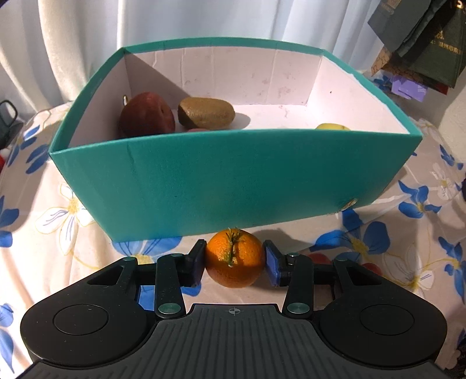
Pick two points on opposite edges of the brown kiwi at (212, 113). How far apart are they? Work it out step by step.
Actual span ~ 7.0 cm
Edge pixels: (177, 113), (235, 114)
Span in pixels = sqrt((235 - 177)**2 + (114 - 113)**2) = 58 px
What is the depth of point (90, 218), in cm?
17.6
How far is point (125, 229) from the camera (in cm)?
15.4
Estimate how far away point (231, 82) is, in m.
0.279
